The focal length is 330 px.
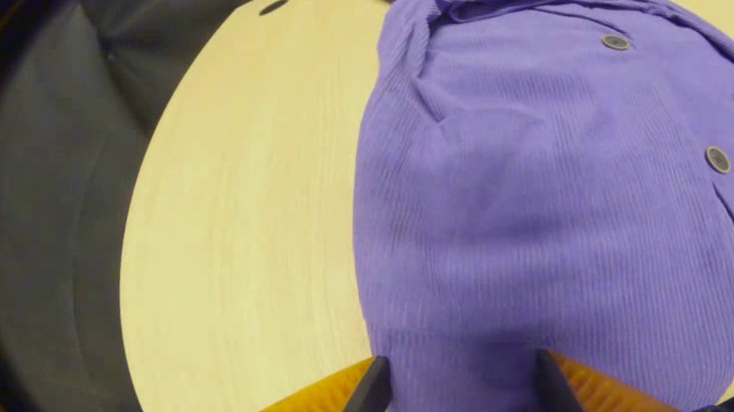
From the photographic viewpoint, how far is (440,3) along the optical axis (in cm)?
22.0

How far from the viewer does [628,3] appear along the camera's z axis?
17.5 cm

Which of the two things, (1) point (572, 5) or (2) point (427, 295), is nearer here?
(2) point (427, 295)

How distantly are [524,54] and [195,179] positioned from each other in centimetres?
30.5

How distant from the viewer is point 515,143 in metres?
0.16

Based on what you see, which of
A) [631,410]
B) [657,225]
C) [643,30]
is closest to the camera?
[631,410]

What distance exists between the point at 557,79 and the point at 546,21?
0.09m

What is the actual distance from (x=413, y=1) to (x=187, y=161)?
0.28 metres

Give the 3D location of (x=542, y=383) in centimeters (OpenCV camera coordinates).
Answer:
(7.0, 8.7, 10.3)

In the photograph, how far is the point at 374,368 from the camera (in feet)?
0.43

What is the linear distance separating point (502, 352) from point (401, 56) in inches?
8.64

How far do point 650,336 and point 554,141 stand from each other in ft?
0.43

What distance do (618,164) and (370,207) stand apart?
0.454 feet

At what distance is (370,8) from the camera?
0.32 m

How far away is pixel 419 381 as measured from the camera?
13.0 centimetres

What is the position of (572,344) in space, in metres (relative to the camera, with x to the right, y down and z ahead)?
(0.091, 0.074, 0.114)

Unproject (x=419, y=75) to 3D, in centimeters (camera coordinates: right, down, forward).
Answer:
(3.1, -10.3, 20.5)

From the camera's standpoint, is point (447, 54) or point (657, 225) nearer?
point (657, 225)

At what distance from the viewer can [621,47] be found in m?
0.16

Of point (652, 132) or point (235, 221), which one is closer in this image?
point (652, 132)

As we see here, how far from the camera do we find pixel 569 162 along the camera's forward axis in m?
0.15

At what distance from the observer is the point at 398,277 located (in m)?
0.15

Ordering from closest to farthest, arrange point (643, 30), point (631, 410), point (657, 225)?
point (631, 410)
point (657, 225)
point (643, 30)
